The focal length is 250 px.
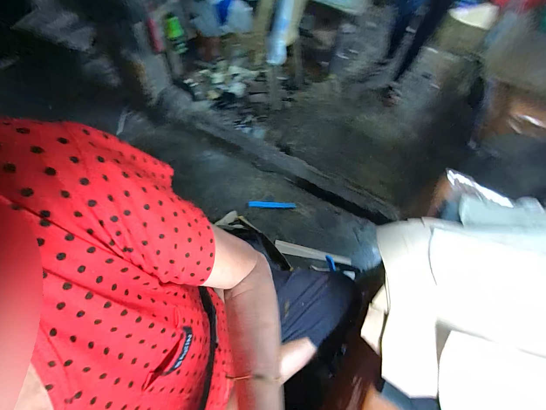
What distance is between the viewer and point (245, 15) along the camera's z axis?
130.0cm

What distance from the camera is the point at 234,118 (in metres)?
1.583

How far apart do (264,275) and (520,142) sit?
1.089 m

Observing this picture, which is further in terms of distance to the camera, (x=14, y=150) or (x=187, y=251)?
(x=187, y=251)

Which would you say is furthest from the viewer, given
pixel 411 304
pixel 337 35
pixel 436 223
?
pixel 337 35

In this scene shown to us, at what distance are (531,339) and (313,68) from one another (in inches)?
72.01

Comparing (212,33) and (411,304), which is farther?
(212,33)

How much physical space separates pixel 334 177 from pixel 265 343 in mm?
1010

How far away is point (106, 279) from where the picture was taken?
170mm

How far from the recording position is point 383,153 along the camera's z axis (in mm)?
1422

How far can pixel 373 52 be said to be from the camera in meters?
1.915

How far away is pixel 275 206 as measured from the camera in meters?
1.124

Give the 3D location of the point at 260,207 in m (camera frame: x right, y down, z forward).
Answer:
(-0.055, 0.011, 1.125)

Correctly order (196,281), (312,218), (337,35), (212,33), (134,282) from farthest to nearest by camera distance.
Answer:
(337,35), (212,33), (312,218), (196,281), (134,282)

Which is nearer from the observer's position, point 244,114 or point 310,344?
point 310,344

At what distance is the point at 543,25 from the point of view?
29.22 inches

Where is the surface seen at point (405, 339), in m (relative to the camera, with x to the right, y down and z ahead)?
(0.181, 0.185, 0.348)

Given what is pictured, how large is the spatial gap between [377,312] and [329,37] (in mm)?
1829

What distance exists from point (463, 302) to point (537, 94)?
0.978 m

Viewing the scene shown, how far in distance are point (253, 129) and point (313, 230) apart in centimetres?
74.6

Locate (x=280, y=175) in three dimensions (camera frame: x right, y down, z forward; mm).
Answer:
(36, -137, 1184)

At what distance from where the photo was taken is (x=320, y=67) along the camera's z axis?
5.859ft

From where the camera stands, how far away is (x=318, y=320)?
0.458 m
